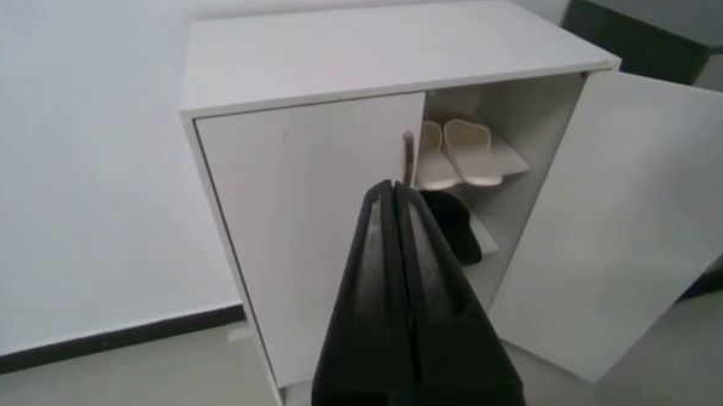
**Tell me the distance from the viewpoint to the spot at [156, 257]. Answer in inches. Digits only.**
29.3

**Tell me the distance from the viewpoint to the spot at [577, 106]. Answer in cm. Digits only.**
46.0

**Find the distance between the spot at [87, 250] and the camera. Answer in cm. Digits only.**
69.3

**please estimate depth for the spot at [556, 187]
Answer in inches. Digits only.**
20.9

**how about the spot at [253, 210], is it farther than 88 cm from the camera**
no

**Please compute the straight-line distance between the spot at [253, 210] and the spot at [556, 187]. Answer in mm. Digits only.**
391

